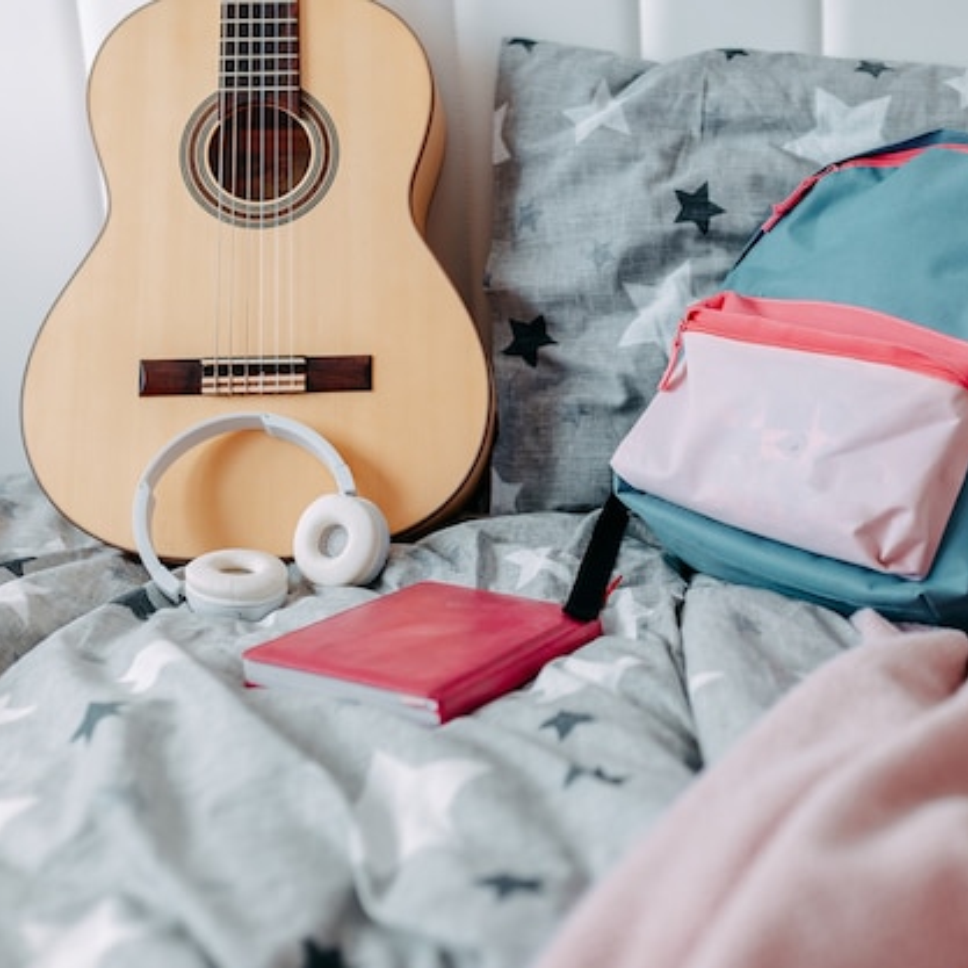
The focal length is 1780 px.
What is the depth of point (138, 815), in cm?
95.1
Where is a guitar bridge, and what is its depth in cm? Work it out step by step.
Location: (254, 374)
Endpoints: (138, 379), (370, 372)
Span in pixels = √((370 - 138)² + (379 - 372)²) = 232 px
Actual span ≈ 18.0 cm
Distance from the camera = focal length × actual span / span in pixels = 1780 × 18.0 / 232 = 138.1 cm
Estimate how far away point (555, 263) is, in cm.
144.9
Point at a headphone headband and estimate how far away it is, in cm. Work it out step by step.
Location: (207, 435)
Endpoints: (133, 525), (309, 428)
Span in pixels = √((309 - 133)² + (525 - 428)²) = 201 px
Actual span ≈ 15.2 cm
Distance from the camera = focal length × actual span / span in pixels = 1780 × 15.2 / 201 = 134.6 cm
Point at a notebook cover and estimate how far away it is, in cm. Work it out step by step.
Location: (421, 651)
Endpoints: (244, 665), (597, 632)
Span in pixels = √((597 - 244)² + (665 - 632)²) = 355 px
Actual span ≈ 22.2 cm
Distance from the camera = focal length × actual span / span in pixels = 1780 × 22.2 / 355 = 111.3 cm
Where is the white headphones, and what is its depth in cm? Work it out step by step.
Location: (261, 574)
Endpoints: (133, 535), (388, 528)
Span in pixels = √((388 - 133)² + (535 - 528)²) = 255 px
Actual span ≈ 18.5 cm
Distance from the camera = focal length × actual span / span in pixels = 1780 × 18.5 / 255 = 129.1 cm
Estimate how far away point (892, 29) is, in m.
1.539
